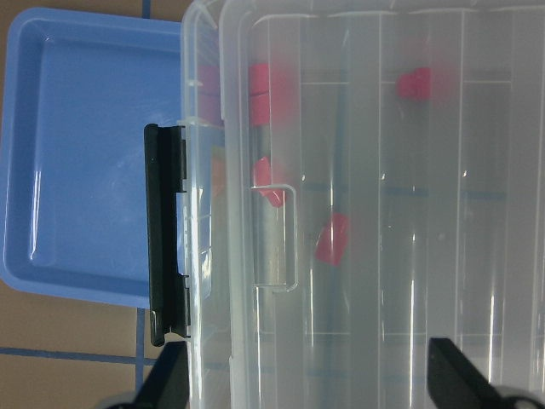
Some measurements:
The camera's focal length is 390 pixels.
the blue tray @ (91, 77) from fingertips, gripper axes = Left by 233 millimeters, up by 178 millimeters, forward by 333 millimeters.
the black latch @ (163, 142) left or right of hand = Left.
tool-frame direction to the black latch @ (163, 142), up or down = Up.
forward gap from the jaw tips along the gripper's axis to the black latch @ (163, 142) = 162 millimeters.
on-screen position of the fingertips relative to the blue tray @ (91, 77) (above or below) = Below.
